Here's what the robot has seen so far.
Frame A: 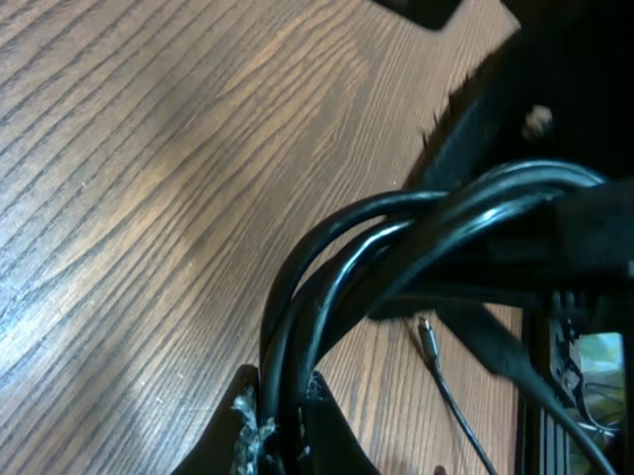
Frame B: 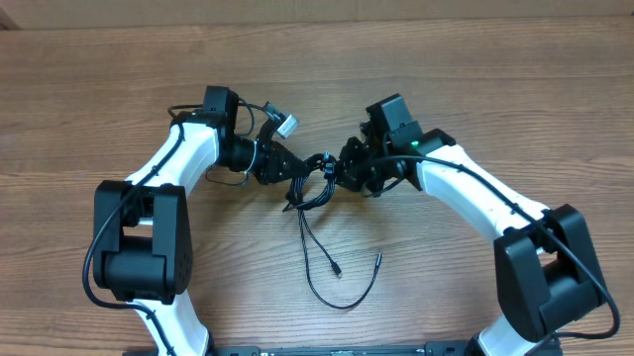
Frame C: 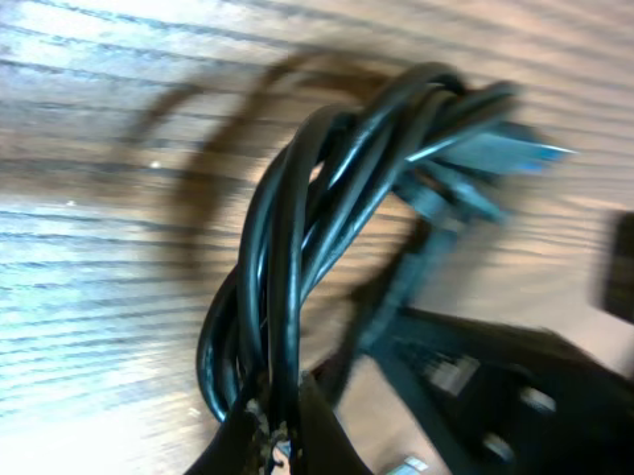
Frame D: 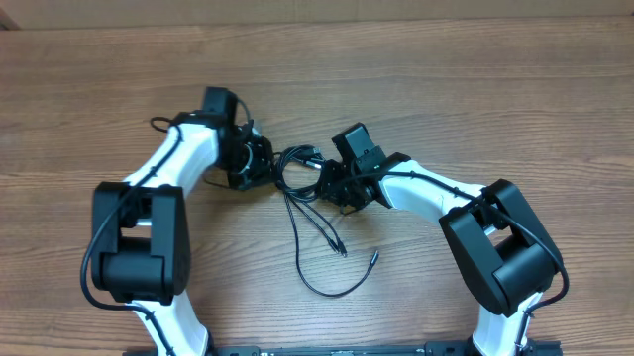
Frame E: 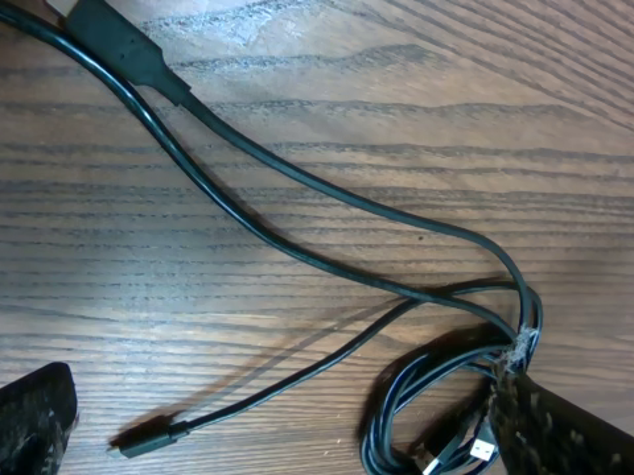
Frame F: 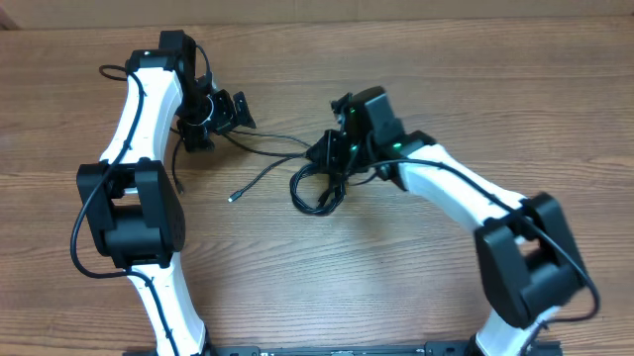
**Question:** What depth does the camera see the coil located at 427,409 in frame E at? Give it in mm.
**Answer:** about 267 mm

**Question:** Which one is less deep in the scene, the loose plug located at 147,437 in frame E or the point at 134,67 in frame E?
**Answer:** the point at 134,67 in frame E

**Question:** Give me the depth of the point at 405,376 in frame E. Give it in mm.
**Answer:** about 235 mm

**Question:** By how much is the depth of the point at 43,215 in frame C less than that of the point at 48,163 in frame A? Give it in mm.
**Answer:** 74 mm

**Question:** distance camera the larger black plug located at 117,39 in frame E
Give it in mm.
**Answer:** about 115 mm

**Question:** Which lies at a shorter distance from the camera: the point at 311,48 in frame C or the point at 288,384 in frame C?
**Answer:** the point at 288,384 in frame C

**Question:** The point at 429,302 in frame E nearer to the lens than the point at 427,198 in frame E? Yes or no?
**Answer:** no

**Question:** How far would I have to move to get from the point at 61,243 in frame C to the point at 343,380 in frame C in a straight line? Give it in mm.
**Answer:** about 134 mm

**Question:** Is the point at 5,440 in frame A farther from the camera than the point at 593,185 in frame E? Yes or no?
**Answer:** no

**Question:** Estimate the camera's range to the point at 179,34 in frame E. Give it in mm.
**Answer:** about 122 mm

